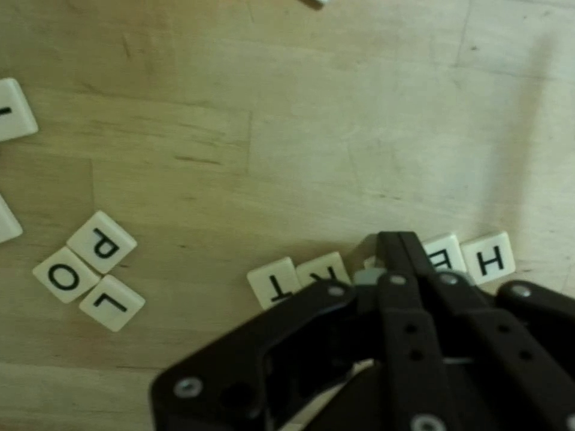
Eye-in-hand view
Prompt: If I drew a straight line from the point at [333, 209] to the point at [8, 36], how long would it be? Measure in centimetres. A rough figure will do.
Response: about 12 cm

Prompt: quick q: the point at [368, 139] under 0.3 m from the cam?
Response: yep

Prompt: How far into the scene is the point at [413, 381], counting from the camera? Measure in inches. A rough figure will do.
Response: about 3 in

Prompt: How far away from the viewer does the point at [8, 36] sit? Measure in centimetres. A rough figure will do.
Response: about 15 cm

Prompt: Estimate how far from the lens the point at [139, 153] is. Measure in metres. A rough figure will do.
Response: about 0.16 m

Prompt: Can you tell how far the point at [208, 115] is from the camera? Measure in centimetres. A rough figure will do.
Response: about 16 cm

